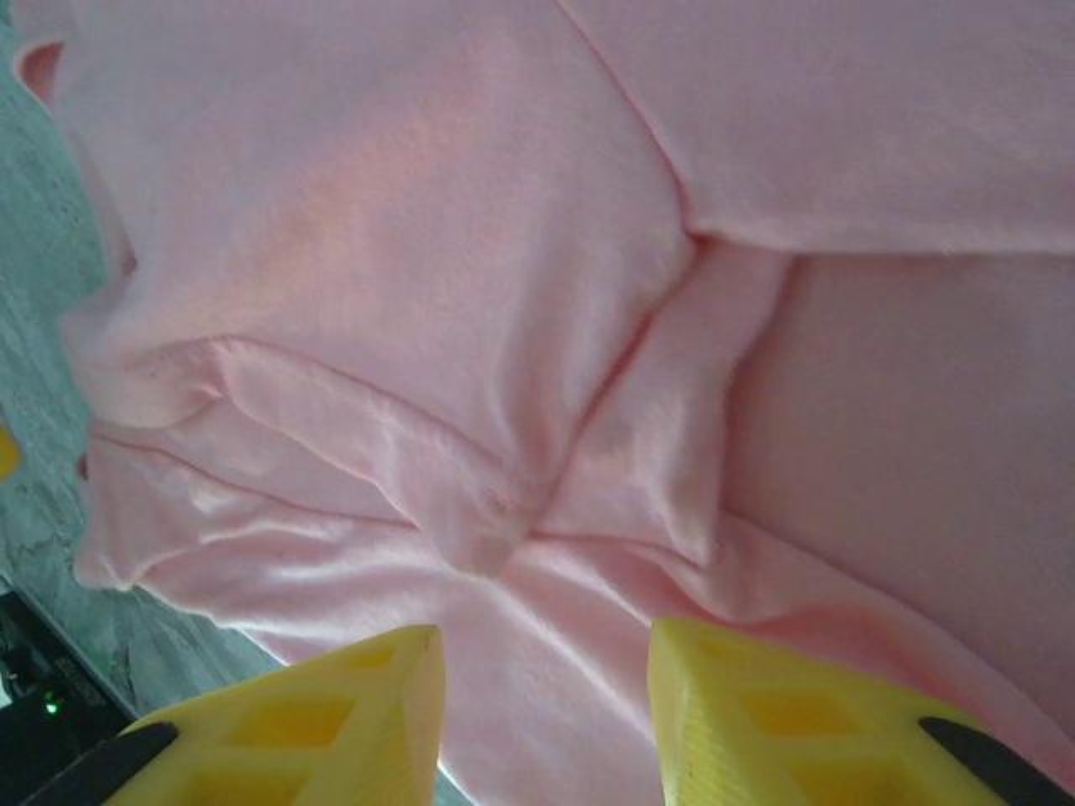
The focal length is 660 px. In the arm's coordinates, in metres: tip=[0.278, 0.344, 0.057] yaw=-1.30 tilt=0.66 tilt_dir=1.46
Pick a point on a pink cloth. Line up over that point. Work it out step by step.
Pink cloth: pixel (531, 326)
Where the gripper would land: (648, 568)
Gap right in the image ≈ -0.023 m
Gap up in the image ≈ 0.043 m
Image right, in the arm's axes = (cos(yaw), sin(yaw)) = (cos(-1.30), sin(-1.30)) = (0.267, -0.964)
Image up, in the arm's axes = (-sin(yaw), cos(yaw)) = (0.964, 0.267)
Move = gap right × image right + gap up × image up = -0.023 × (0.267, -0.964) + 0.043 × (0.964, 0.267) = (0.035, 0.034) m
Target = tip + move = (0.278, 0.344) + (0.035, 0.034) = (0.313, 0.378) m
Length of the move = √(0.035² + 0.034²) = 0.049 m
Lined up before the move (within 0.02 m)? 0.049 ≥ 0.02, so no
